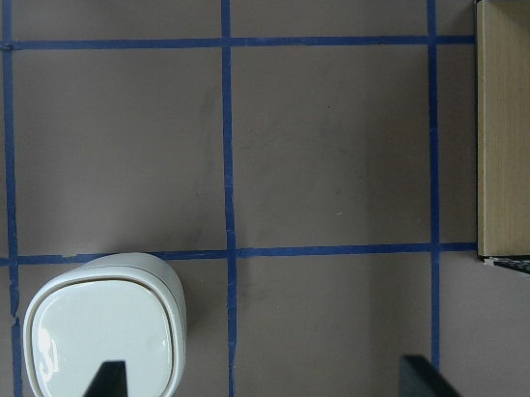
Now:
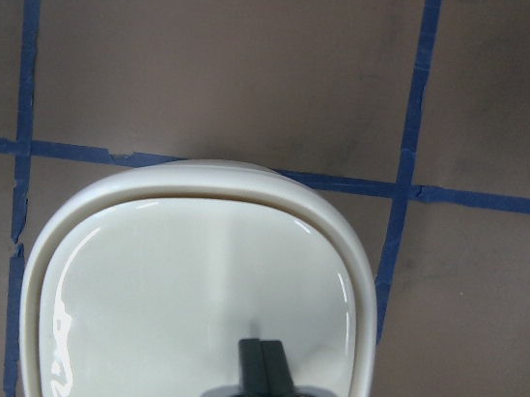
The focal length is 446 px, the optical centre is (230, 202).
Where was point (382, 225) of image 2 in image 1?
[224, 274]
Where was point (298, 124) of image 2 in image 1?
[167, 225]
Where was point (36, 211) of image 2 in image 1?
[24, 296]
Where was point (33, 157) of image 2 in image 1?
[19, 266]
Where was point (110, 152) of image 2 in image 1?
[63, 256]
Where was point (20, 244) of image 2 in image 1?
[17, 317]
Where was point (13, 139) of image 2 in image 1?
[7, 257]
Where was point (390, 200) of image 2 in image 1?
[226, 259]
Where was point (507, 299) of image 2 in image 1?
[304, 306]
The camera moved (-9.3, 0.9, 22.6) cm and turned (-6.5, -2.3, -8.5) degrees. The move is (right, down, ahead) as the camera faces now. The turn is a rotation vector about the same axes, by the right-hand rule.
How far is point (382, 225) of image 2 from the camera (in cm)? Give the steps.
Same point in image 1: (224, 274)
Lens distortion: small
Without the rotation = (224, 274) rotated by (6.5, 2.3, 8.5) degrees = (235, 223)
Shift in x = 235 − 382 = -147 px
Pixels from centre = 235 − 230 = 5 px
Depth = (focal length × move right − pixels from centre × move ahead) / shift = (446 × (-9.3) − 5 × 22.6) / (-147) = (-4147.8 − 113) / (-147) = -4260.8 / (-147) = 29.0 cm
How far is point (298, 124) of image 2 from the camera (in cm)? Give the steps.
Same point in image 1: (167, 225)
Lens distortion: small
Without the rotation = (167, 225) rotated by (6.5, 2.3, 8.5) degrees = (186, 166)
Shift in x = 186 − 298 = -112 px
Pixels from centre = 186 − 230 = -44 px
Depth = (focal length × move right − pixels from centre × move ahead) / shift = (446 × (-9.3) − (-44) × 22.6) / (-112) = (-4147.8 − (-994.4)) / (-112) = -3153.4 / (-112) = 28.2 cm
